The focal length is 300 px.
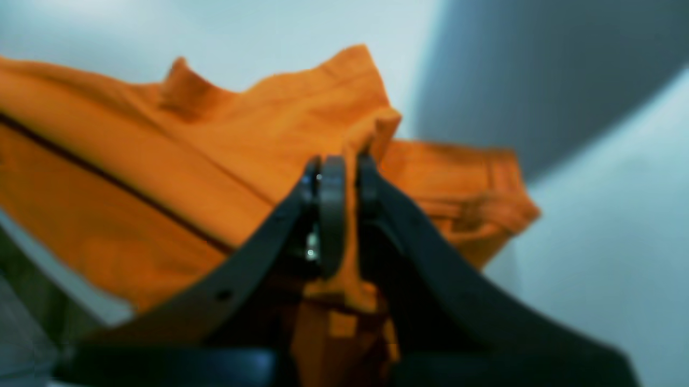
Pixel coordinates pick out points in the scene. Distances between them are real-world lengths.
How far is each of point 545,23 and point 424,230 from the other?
133 mm

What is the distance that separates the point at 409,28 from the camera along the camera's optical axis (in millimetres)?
160

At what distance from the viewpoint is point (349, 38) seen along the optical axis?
17.1 cm

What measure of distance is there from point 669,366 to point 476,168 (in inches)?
4.48

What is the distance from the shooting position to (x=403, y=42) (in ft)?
0.527

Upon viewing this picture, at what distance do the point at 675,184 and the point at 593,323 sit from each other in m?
0.068

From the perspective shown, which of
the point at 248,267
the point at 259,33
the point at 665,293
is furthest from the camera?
the point at 259,33

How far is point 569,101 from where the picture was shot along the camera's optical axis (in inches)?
5.31

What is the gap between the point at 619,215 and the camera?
12.7cm

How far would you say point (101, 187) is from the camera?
185mm

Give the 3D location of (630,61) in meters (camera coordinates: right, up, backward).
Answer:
(0.126, 0.059, -0.128)

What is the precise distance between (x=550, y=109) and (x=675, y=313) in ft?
0.327

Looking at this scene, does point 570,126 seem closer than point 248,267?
No

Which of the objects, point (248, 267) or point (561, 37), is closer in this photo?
point (248, 267)

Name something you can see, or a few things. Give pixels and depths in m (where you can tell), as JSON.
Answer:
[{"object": "t-shirt", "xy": [162, 162]}, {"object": "sleeve", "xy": [463, 188], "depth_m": 0.134}]

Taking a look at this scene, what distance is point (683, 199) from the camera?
12.0 cm

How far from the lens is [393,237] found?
3.08 inches

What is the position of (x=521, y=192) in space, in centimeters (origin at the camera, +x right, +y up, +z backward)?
(8.1, 0.1, -13.5)
